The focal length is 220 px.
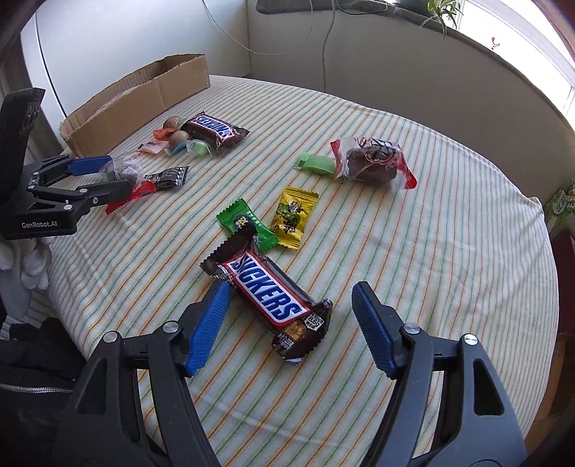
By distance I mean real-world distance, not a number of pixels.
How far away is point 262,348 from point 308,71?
70.4 centimetres

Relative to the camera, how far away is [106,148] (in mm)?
211

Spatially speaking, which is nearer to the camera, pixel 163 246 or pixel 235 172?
pixel 163 246

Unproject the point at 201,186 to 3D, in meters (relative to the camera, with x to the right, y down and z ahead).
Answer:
(-0.077, -0.035, 0.182)

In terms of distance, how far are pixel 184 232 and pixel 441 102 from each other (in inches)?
25.27

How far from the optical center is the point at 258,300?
110 millimetres

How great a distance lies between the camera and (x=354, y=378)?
100mm

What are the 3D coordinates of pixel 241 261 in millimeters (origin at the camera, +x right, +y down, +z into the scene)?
(-27, 20, 123)

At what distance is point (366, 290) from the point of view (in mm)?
100

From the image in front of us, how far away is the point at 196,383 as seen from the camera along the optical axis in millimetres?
97

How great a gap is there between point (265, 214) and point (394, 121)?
21.6cm

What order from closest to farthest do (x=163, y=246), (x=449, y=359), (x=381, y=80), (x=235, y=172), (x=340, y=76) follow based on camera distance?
(x=449, y=359) < (x=163, y=246) < (x=235, y=172) < (x=381, y=80) < (x=340, y=76)

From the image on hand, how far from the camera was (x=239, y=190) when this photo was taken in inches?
7.05

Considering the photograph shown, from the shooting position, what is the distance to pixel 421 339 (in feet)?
0.206

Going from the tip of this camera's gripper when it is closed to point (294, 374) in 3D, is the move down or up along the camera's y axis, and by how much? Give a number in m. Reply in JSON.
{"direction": "down", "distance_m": 0.045}

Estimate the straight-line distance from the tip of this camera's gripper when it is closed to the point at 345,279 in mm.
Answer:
36

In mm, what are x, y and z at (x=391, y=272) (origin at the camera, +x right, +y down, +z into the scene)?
(70, 31, 137)

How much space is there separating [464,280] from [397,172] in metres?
0.106

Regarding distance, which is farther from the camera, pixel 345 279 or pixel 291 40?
pixel 291 40

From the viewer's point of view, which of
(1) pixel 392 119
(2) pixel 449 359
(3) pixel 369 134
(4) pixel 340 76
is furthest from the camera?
(4) pixel 340 76

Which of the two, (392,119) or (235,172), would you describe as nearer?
(235,172)

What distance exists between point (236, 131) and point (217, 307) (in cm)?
17.7

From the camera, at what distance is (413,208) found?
16.7 cm

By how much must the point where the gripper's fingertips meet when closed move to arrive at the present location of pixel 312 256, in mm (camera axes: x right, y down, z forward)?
(14, -17, 16)

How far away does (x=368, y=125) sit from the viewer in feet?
0.774

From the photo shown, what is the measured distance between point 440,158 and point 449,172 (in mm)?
22

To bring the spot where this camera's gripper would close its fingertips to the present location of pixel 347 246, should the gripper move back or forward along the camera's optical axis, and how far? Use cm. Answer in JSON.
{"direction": "forward", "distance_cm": 1.9}
